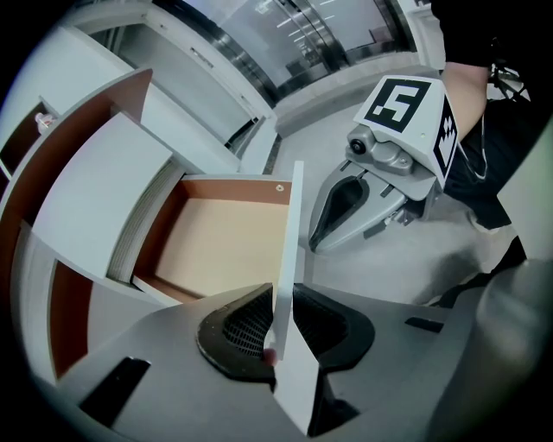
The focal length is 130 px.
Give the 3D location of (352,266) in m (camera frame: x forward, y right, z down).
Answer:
(0.403, 0.257, 0.161)

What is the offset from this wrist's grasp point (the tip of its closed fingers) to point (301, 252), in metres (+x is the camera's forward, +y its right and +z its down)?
(0.350, 0.073, 0.065)

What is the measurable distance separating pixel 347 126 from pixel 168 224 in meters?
1.210

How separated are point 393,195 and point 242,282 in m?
0.190

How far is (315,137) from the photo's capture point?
98.2 centimetres

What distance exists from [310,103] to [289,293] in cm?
163.7

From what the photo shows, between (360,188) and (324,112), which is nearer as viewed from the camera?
(360,188)

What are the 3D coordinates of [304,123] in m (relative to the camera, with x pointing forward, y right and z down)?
(1.144, 0.265, -0.997)

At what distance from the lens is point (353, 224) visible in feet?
0.359

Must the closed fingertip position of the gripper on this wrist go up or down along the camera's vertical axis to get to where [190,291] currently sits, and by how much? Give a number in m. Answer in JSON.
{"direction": "down", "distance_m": 0.051}

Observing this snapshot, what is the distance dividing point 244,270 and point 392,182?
7.59 inches

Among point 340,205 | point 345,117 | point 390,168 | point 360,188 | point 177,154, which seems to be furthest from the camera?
point 345,117

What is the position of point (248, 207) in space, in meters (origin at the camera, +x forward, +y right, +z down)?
(0.213, -0.050, -0.021)

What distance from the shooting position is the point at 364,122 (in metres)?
0.094

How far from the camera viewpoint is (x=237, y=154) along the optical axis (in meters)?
0.825

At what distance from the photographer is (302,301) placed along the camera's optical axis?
96 millimetres

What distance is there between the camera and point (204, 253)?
0.183m

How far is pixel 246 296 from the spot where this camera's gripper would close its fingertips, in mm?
40

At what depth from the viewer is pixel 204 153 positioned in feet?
2.053

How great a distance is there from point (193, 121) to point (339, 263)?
1.029 metres

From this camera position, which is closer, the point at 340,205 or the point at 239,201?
the point at 340,205

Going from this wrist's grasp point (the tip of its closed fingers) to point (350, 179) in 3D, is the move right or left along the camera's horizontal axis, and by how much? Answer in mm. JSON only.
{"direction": "right", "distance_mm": 69}

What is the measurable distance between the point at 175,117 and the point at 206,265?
0.818 meters

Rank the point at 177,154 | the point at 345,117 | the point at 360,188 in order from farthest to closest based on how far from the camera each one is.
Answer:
1. the point at 345,117
2. the point at 177,154
3. the point at 360,188

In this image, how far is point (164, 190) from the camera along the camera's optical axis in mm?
164

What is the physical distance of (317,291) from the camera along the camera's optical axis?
0.311ft

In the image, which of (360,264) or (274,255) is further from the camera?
(360,264)
